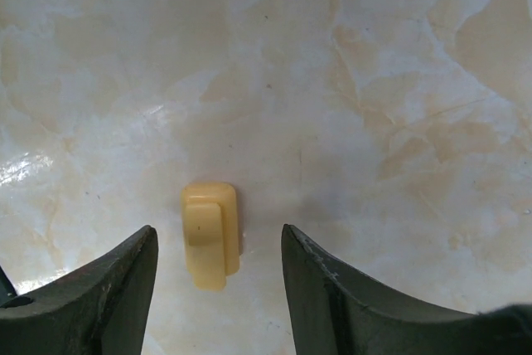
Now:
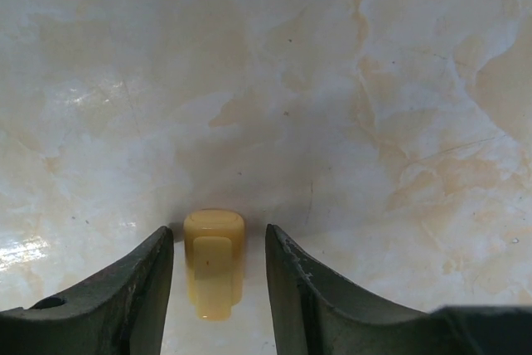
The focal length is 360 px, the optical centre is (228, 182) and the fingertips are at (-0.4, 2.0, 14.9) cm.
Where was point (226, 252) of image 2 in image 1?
[217, 217]
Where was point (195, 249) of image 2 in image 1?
[187, 216]
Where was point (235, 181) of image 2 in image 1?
[227, 153]
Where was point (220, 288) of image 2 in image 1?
[212, 254]
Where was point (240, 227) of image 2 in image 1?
[231, 195]
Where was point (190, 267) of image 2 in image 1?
[185, 235]
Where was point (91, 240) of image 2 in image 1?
[102, 215]
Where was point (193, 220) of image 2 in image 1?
[187, 189]
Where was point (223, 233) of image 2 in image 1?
[213, 199]
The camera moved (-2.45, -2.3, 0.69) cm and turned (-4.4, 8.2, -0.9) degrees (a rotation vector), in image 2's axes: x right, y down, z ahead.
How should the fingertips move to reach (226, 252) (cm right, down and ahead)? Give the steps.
Same point in image 1: (217, 217)
Lens distortion: small
Corrected for the turn = (217, 217) rotated by (4.4, -8.2, 0.9) degrees = (165, 189)
Shift in y = 189 - 252 = -63 px
Pixels from centre = 189 - 182 = 7 px
Depth = (focal length × move down - pixels from centre × move ahead) / shift = (360 × (-2.3) - 7 × 0.69) / (-63) = (-828 - 4.83) / (-63) = -832.83 / (-63) = 13.2 cm
Right of the camera = (x - centre x) × depth / focal length = (226 - 228) × 13.2 / 360 = -0.1 cm
Down from the camera = (y - centre y) × depth / focal length = (252 - 182) × 13.2 / 360 = 2.6 cm
From the fingertips = (right, down, depth) - fingertips = (-0.1, 2.6, 13.2) - (-0.4, 2.0, 14.9) = (0.3, 0.6, -1.7) cm
Would closing now pinch that exact spot? yes
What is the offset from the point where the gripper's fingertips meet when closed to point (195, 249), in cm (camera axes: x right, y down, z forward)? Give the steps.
Same point in image 1: (187, 216)
Lens distortion: small
Corrected for the turn = (187, 216) rotated by (4.4, -8.2, 0.9) degrees = (134, 188)
Shift in x = 134 - 195 = -61 px
Pixels from centre = 134 - 228 = -94 px
Depth = (focal length × move right - pixels from centre × move ahead) / shift = (360 × (-2.45) - (-94) × 0.69) / (-61) = (-882 - (-64.86)) / (-61) = -817.14 / (-61) = 13.4 cm
Right of the camera = (x - centre x) × depth / focal length = (195 - 228) × 13.4 / 360 = -1.2 cm
Down from the camera = (y - centre y) × depth / focal length = (249 - 182) × 13.4 / 360 = 2.5 cm
From the fingertips = (right, down, depth) - fingertips = (-1.2, 2.5, 13.4) - (-0.4, 2.0, 14.9) = (-0.8, 0.5, -1.5) cm
Would closing now pinch that exact spot? yes
